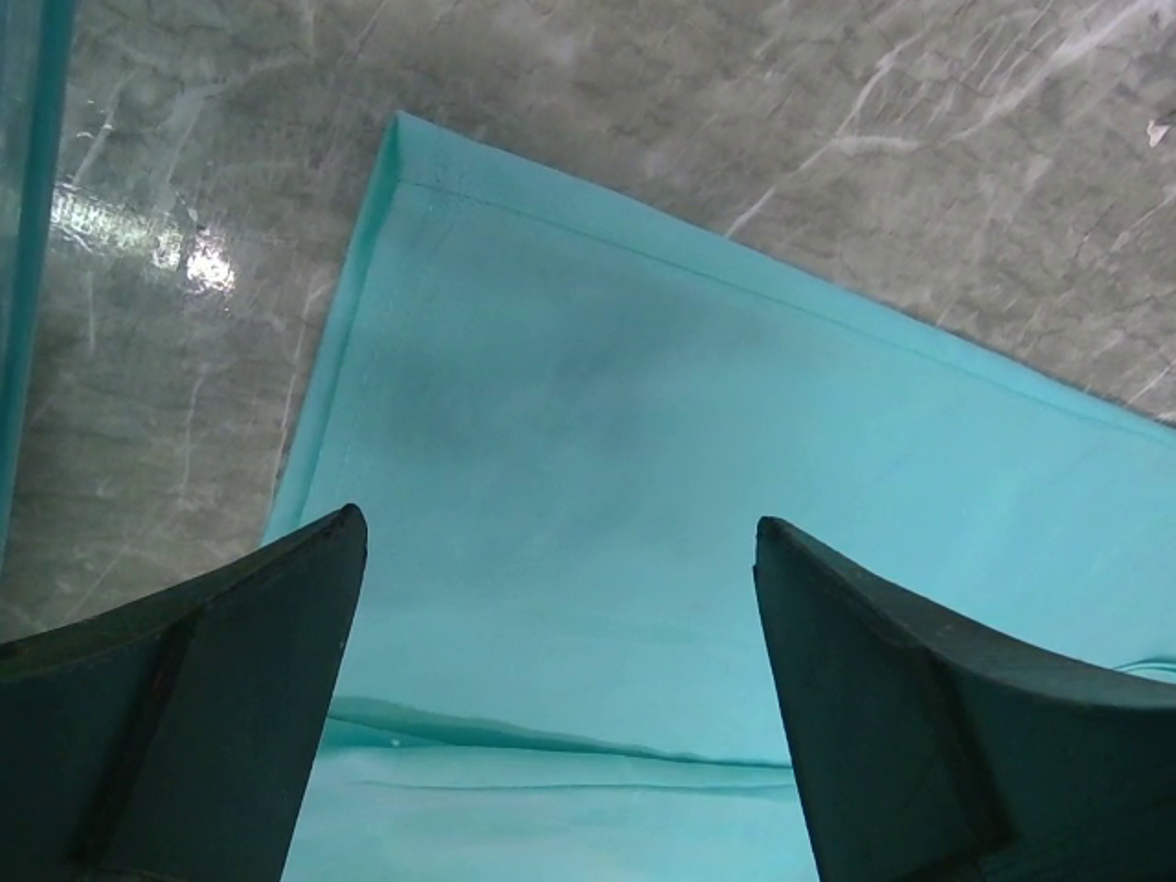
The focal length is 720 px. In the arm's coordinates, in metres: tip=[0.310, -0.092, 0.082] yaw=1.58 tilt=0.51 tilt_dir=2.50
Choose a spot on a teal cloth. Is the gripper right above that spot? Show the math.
Teal cloth: at (570, 386)
Spot straight below the gripper: (487, 397)
Offset right in the picture ≈ 0.025 m
Offset up in the picture ≈ 0.001 m
Picture right, in the arm's axes = (cos(yaw), sin(yaw)) = (cos(1.58), sin(1.58)) = (-0.009, 1.000)
Picture up, in the arm's axes = (-sin(yaw), cos(yaw)) = (-1.000, -0.009)
Move = offset right * picture right + offset up * picture up = 0.025 * (-0.009, 1.000) + 0.001 * (-1.000, -0.009) = (-0.001, 0.025) m
Goal = tip + move = (0.310, -0.092) + (-0.001, 0.025) = (0.309, -0.067) m
Length of the move = sqrt((-0.001)^2 + 0.025^2) = 0.025 m
Lined up (within 0.02 m)? 0.025 >= 0.02, so no
